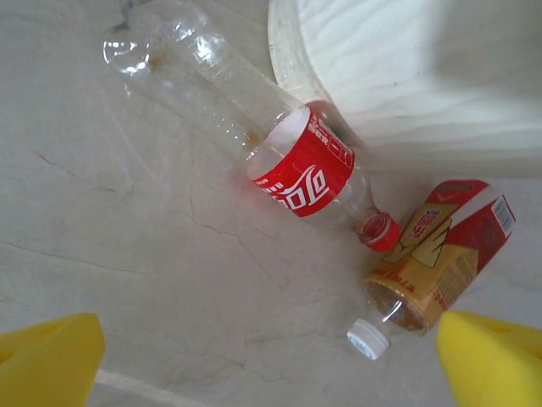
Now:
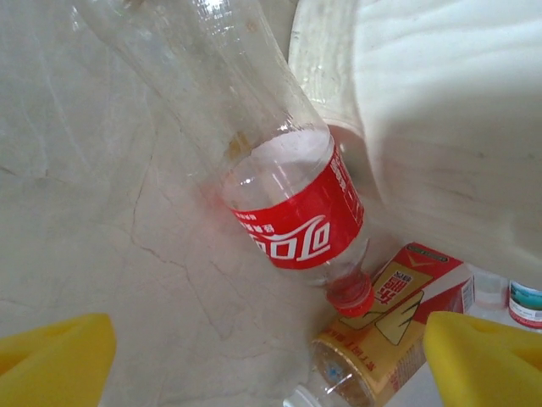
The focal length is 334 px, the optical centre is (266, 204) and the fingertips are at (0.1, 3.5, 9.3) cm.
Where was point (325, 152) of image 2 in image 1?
[304, 121]
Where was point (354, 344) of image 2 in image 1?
[393, 274]
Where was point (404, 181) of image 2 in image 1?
[368, 123]
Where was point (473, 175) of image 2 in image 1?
[399, 99]
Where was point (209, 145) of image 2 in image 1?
[229, 145]
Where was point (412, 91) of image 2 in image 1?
[344, 56]
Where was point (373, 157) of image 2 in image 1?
[344, 113]
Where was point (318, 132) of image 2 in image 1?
[299, 111]
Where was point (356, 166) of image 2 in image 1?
[339, 126]
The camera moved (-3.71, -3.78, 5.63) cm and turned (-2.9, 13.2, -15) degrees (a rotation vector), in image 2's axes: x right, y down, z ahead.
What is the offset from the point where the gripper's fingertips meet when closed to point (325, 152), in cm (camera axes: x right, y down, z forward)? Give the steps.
Match in image 1: (304, 121)
Lens distortion: small
Corrected for the turn = (304, 121) rotated by (2.9, -13.2, 15) degrees = (250, 106)
Disparity in x = 250 - 325 = -75 px
Pixels from centre = 250 - 266 = -16 px
Depth = (focal length * move right - pixels from centre * move ahead) / disparity = (334 * (-3.71) - (-16) * 5.63) / (-75) = (-1239.14 - (-90.08)) / (-75) = -1149.06 / (-75) = 15.3 cm
Right of the camera = (x - centre x) * depth / focal length = (325 - 266) * 15.3 / 334 = 2.7 cm
Down from the camera = (y - centre y) * depth / focal length = (152 - 204) * 15.3 / 334 = -2.4 cm
From the fingertips = (right, down, depth) - fingertips = (2.7, -2.4, 15.3) - (0.1, 3.5, 9.3) = (2.6, -5.9, 6.0) cm
Would the fingertips close on that exact spot? no
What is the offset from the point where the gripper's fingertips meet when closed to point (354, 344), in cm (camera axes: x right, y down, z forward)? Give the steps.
Match in image 1: (393, 274)
Lens distortion: small
Corrected for the turn = (393, 274) rotated by (2.9, -13.2, 15) degrees = (292, 272)
Disparity in y = 272 - 344 = -72 px
Pixels from centre = 272 - 204 = 68 px
Depth = (focal length * move down - pixels from centre * move ahead) / disparity = (334 * (-3.78) - 68 * 5.63) / (-72) = (-1262.52 - 382.84) / (-72) = -1645.36 / (-72) = 22.9 cm
Right of the camera = (x - centre x) * depth / focal length = (354 - 266) * 22.9 / 334 = 6.0 cm
Down from the camera = (y - centre y) * depth / focal length = (344 - 204) * 22.9 / 334 = 9.6 cm
From the fingertips = (right, down, depth) - fingertips = (6.0, 9.6, 22.9) - (0.1, 3.5, 9.3) = (5.9, 6.1, 13.6) cm
Would the fingertips close on that exact spot? no
